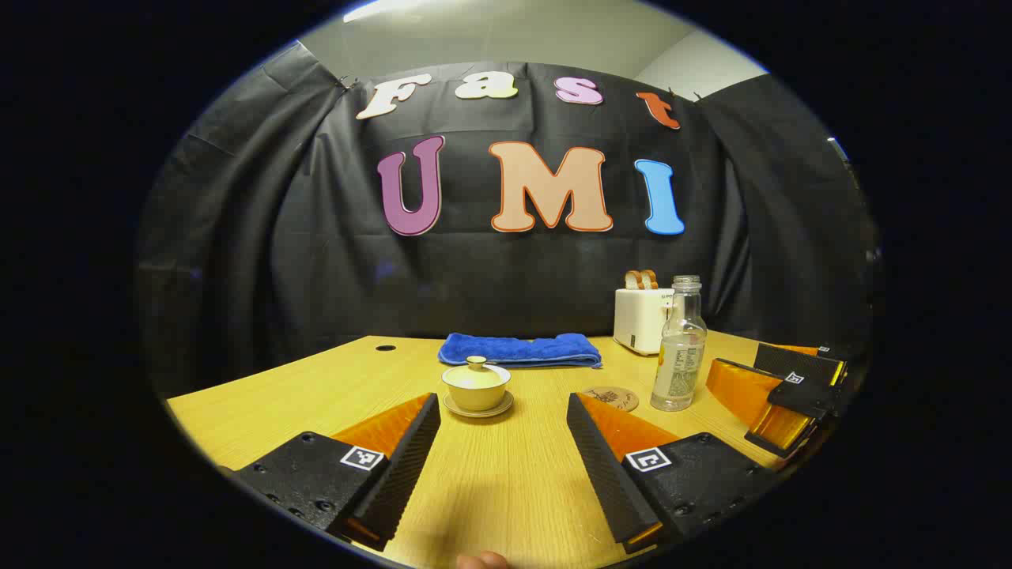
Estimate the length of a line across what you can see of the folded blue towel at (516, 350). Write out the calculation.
True size ≈ 32.1 cm
Edges: (439, 350), (598, 350)
Size in the image = 598 - 439 = 159 px
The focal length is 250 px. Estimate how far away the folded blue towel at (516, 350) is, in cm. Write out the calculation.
Distance = focal length * true size / size in the image = 250 * 32.1 / 159 = 50.5 cm
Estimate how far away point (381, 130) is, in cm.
64.4
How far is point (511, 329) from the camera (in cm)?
70.3
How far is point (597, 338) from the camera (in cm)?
67.6
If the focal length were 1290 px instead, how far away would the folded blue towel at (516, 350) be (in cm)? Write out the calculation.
Distance = focal length * true size / size in the image = 1290 * 32.1 / 159 = 260.4 cm
